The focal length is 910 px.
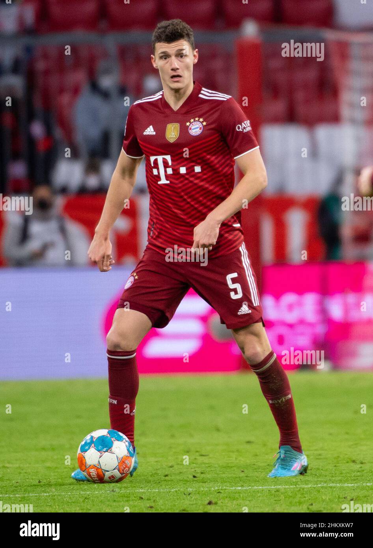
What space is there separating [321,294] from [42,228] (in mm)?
3203

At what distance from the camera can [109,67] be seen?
35.7 ft

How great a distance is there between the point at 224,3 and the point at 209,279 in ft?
30.5

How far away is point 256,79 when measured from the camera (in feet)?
33.0

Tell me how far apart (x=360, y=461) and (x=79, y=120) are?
687cm

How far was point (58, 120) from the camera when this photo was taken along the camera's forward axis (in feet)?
36.4

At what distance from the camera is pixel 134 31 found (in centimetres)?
1151

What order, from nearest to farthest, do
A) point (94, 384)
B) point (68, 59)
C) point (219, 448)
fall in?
point (219, 448)
point (94, 384)
point (68, 59)

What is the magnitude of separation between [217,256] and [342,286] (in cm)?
517

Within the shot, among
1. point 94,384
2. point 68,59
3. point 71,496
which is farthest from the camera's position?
point 68,59

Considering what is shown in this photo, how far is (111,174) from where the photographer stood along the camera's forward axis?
10.9 m

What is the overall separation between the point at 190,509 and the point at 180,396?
4.39 metres

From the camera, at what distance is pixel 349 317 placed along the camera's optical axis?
9672 millimetres

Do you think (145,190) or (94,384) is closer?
(94,384)

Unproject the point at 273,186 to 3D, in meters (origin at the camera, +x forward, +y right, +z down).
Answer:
(10.97, 1.05, -1.06)

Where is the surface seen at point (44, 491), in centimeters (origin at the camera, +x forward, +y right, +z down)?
(447, -70, 107)

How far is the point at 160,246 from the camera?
489 cm

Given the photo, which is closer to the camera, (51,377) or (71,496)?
(71,496)

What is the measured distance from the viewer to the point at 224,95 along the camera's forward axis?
481cm

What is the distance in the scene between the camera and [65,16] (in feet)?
42.1

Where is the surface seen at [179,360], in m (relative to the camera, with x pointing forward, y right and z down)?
(9.64, -0.07, 0.92)

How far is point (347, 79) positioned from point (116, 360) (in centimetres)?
782

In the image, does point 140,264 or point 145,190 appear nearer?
point 140,264
